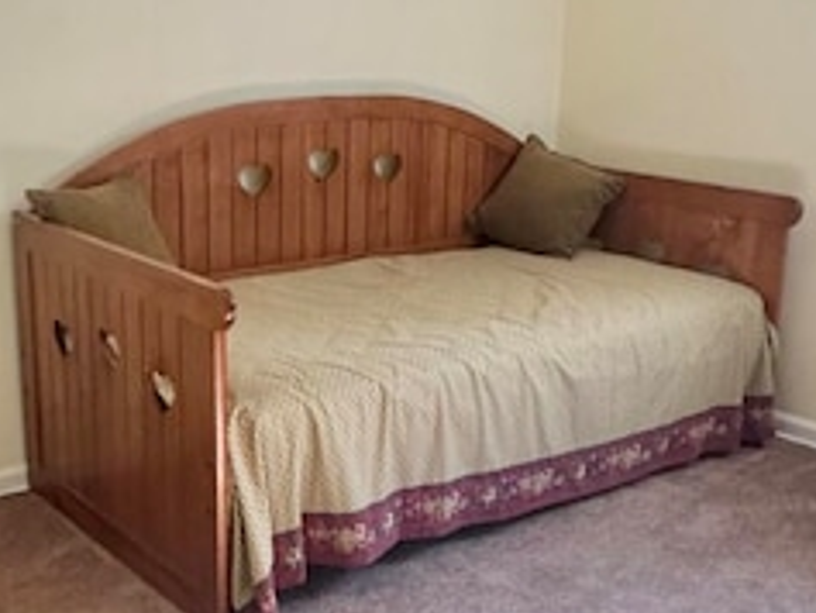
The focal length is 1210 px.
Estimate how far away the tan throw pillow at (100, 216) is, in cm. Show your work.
Opposite edges: (27, 200), (173, 252)
True span ≈ 39.3 cm
Apparent span = √((173 − 27)² + (252 − 200)²) = 155 px
Depth = focal length × true span / apparent span = 1210 × 39.3 / 155 = 306.8 cm
